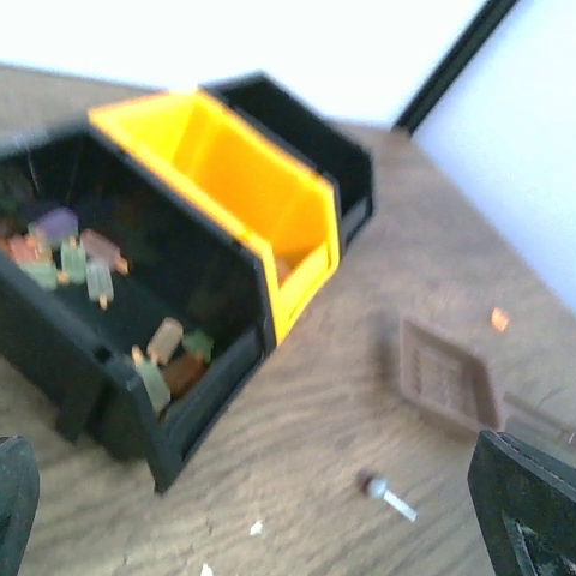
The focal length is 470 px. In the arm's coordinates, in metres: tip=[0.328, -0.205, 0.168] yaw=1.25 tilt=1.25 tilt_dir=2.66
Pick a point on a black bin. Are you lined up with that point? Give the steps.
Black bin: pixel (5, 328)
Going straight down, the gripper lands: below the image
Error right in the image ≈ -0.073 m
Error up in the image ≈ 0.104 m
Image right, in the arm's axes = (cos(yaw), sin(yaw)) = (cos(1.25), sin(1.25)) = (0.315, 0.949)
Image up, in the arm's axes = (-sin(yaw), cos(yaw)) = (-0.949, 0.315)
Move = error right × image right + error up × image up = -0.073 × (0.315, 0.949) + 0.104 × (-0.949, 0.315) = (-0.122, -0.037) m
Goal = tip + move = (0.328, -0.205) + (-0.122, -0.037) = (0.206, -0.242) m
Distance to move = √((-0.122)² + (-0.037)²) = 0.127 m
Lined up (within 0.02 m)? 0.127 ≥ 0.02, so no
